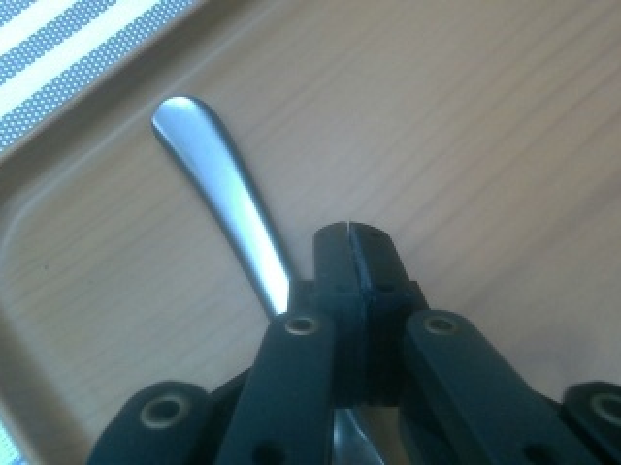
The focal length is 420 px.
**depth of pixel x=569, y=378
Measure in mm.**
Estimated at 103 mm.

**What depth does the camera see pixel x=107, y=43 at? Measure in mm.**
Pixel x=107, y=43 sits about 143 mm away.

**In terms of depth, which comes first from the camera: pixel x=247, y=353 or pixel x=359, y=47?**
That's pixel x=247, y=353.

